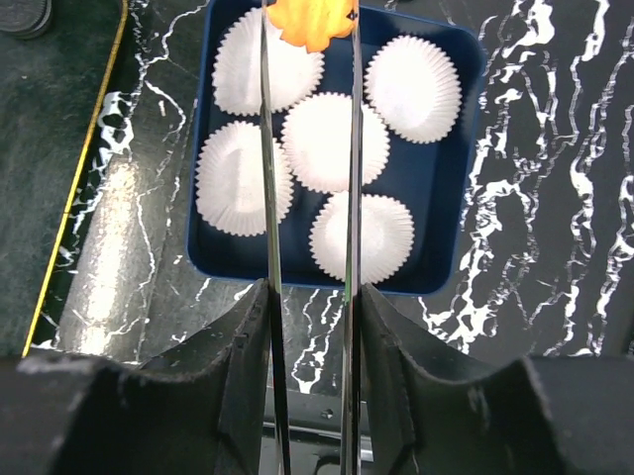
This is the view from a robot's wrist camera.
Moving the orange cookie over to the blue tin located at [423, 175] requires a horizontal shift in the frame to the right.
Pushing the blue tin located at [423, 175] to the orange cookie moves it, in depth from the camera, closer
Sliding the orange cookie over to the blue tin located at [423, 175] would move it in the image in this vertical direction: down.
